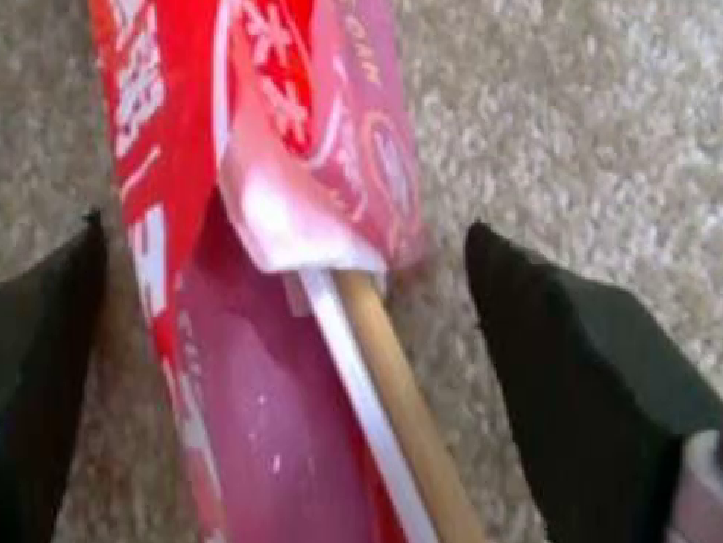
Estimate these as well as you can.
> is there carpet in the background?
yes, there is
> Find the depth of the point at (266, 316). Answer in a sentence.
The point at (266, 316) has a depth from the camera of 11.4 cm.
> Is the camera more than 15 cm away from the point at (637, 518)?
no
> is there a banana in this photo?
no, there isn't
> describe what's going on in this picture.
a red and pink package with white lettering is seen up close over a beige, speckled carpet. a tan stick and a thin white strip run down from a folded pink and white flap on it. dark gripper fingers show at the left and right sides.
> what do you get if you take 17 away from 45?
45 minus 17 is 28.
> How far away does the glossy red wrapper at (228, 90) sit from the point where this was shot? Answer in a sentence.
Looking through the camera, the glossy red wrapper at (228, 90) is about 10.8 cm away.
